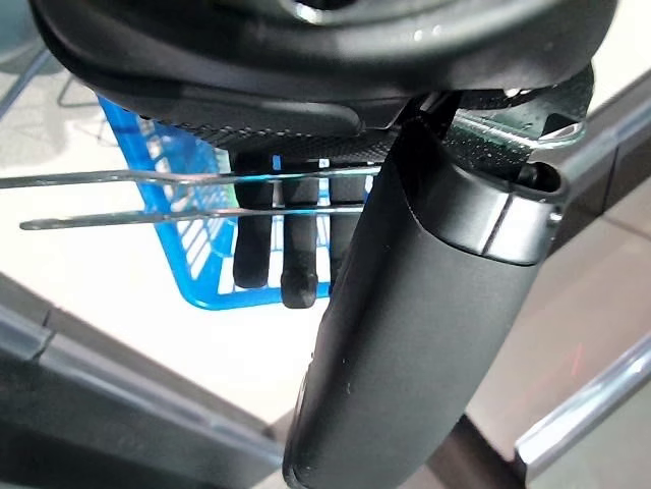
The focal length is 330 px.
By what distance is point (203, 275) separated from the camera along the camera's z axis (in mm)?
343

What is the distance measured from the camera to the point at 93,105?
53.0 cm

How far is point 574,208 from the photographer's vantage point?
104.6 cm

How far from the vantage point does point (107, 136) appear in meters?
0.56

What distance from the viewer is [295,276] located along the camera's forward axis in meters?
0.15

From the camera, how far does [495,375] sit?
0.92 m

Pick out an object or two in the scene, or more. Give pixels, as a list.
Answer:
- wire handles (155, 216)

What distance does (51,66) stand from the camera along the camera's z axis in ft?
1.59

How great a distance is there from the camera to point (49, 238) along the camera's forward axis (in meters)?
0.59
